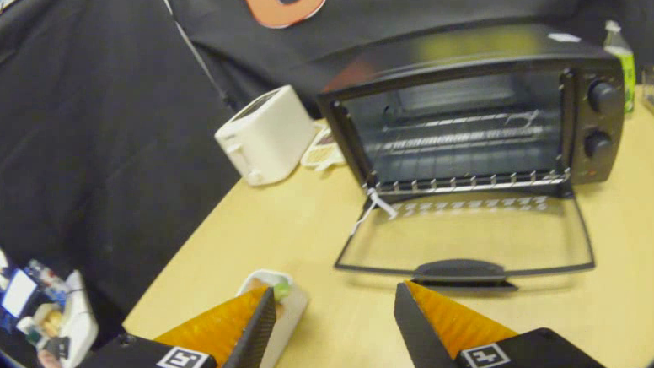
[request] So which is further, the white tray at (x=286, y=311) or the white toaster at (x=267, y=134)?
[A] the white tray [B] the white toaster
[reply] [B]
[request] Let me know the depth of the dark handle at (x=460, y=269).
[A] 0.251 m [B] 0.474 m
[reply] [A]
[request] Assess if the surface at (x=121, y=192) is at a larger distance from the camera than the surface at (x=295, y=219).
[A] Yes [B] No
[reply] [A]
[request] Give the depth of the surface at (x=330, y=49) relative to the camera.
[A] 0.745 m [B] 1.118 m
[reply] [A]
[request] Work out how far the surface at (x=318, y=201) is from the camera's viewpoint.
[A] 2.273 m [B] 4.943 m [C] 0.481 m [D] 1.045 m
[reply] [C]
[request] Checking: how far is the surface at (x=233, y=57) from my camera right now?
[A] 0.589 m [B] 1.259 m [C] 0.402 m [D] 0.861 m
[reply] [D]
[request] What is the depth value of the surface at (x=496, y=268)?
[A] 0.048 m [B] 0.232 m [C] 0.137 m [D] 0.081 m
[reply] [B]
